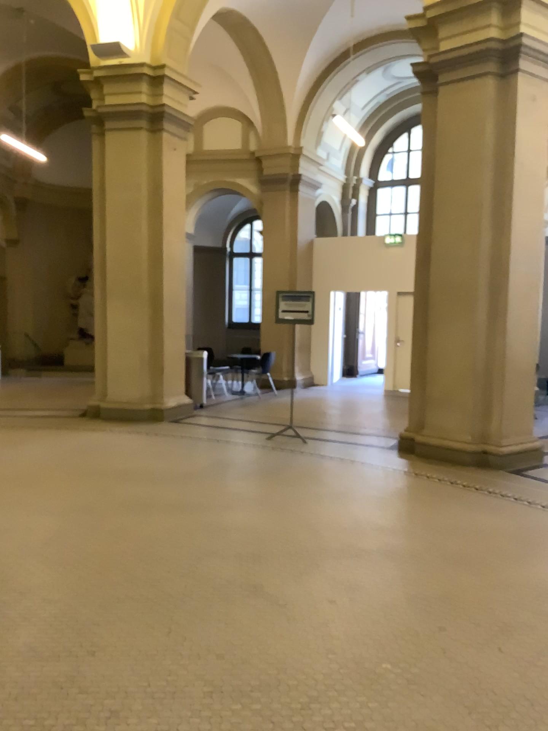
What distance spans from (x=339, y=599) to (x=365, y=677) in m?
0.69

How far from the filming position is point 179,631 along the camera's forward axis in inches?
117

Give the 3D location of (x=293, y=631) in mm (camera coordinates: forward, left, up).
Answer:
(3006, -103, -1339)

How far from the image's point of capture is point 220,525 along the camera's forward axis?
4.39 metres

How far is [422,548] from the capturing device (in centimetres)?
408

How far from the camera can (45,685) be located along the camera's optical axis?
254cm

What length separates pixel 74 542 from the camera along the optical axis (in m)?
4.02

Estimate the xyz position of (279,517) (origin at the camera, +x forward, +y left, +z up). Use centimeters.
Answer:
(460, -5, -119)

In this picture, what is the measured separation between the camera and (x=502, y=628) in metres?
3.08

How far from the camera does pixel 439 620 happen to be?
3.15 m

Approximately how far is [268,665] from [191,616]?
56 centimetres

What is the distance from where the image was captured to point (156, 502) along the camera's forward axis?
482 cm

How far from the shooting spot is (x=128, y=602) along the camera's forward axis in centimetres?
325

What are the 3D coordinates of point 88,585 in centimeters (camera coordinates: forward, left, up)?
(343, 103, -127)
